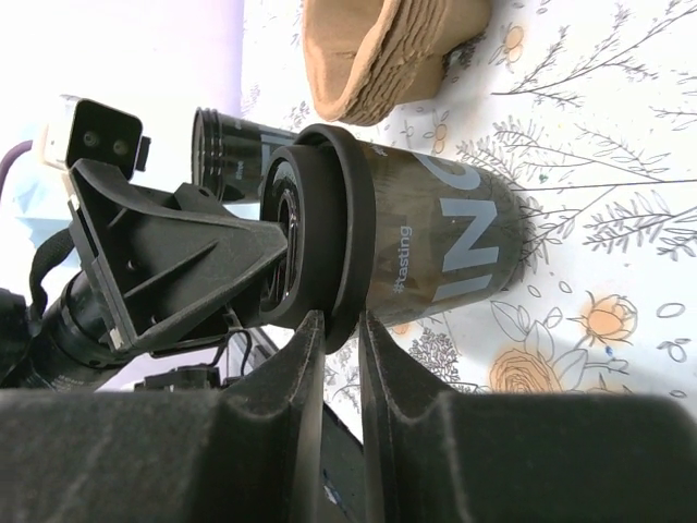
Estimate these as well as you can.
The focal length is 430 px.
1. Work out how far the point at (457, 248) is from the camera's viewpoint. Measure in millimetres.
around 163 mm
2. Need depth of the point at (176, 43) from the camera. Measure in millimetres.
around 685 mm
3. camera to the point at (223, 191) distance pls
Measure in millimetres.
around 374 mm
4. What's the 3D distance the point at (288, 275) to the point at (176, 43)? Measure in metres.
around 0.684 m
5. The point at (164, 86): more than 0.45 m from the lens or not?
yes
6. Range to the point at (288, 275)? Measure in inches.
around 6.5 in
